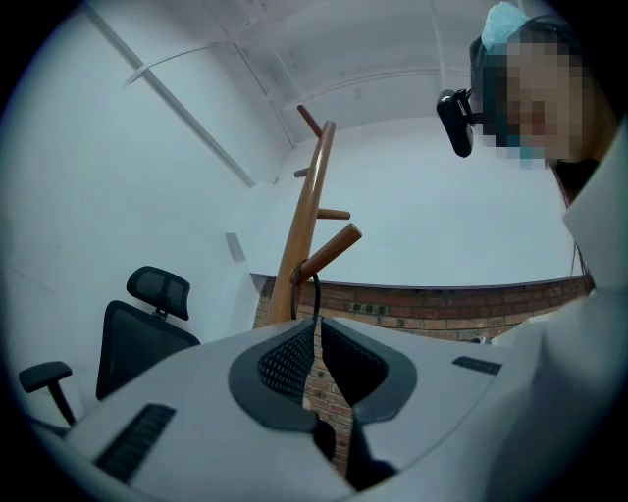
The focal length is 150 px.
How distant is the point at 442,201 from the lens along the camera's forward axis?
667 mm

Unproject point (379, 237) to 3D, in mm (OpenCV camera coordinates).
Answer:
(340, -61, 737)

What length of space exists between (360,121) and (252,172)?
1.257m

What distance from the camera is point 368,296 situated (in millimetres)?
745

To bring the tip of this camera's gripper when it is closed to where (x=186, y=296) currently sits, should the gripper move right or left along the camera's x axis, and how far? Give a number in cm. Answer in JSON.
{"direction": "left", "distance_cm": 54.5}

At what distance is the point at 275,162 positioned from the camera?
1.355 meters

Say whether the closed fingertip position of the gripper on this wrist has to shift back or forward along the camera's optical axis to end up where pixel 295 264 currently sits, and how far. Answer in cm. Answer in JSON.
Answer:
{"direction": "forward", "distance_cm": 6.0}

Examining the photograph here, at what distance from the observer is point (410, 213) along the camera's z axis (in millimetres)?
720

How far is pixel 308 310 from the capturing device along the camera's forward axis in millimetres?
823

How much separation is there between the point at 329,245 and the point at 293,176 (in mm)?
1336

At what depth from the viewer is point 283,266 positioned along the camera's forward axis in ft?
0.568

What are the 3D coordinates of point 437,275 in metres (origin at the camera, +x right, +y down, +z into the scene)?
(0.558, 0.117, 0.556)

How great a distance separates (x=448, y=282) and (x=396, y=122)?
158.2 centimetres

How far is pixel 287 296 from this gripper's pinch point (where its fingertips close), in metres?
0.061

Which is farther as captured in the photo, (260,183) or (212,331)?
(260,183)

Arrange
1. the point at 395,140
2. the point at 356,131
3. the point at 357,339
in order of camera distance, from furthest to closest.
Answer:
the point at 356,131
the point at 395,140
the point at 357,339

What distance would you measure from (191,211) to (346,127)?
1702 millimetres

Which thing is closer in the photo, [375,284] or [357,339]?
[357,339]

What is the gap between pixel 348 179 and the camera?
3.283 ft

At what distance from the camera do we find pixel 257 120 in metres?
1.071

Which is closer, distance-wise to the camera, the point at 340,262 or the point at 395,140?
the point at 340,262

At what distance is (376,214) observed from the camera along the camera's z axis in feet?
2.624

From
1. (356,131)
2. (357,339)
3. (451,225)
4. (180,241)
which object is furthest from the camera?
(356,131)

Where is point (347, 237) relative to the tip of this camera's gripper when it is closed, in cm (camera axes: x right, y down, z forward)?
(2.2, -6.4, 2.2)

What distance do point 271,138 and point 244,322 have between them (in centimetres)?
165.9

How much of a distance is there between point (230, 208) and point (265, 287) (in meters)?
0.640

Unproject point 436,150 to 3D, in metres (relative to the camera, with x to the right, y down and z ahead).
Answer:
(0.925, -0.754, 0.809)
